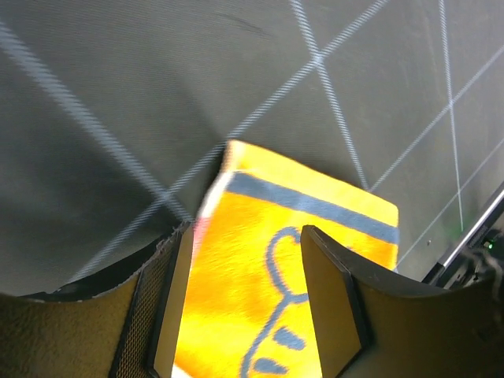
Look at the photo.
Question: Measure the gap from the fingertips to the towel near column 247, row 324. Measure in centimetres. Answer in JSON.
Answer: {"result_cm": 6.3}

